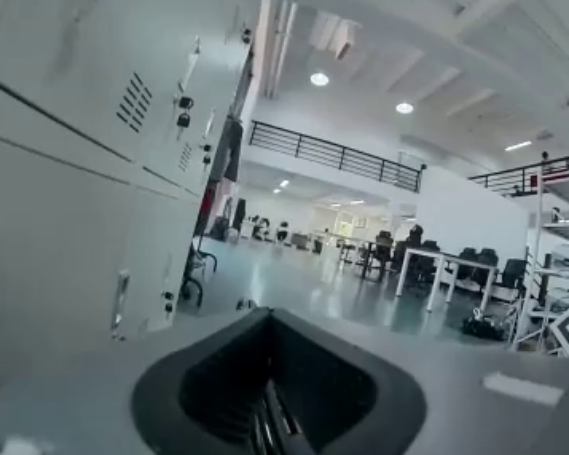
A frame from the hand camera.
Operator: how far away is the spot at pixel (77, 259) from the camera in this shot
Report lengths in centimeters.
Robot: 21.8 centimeters, roughly.
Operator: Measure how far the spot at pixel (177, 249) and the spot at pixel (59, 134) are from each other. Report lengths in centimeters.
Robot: Around 60.0 centimeters, point to point.
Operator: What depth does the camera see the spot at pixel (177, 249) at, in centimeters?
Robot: Its depth is about 70.7 centimeters.
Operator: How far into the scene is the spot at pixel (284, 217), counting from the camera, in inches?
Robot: About 253.5 inches.
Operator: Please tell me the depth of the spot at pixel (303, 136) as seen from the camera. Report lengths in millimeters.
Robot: Depth: 5838 millimeters.
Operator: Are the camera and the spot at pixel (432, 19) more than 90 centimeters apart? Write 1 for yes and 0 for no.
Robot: 1
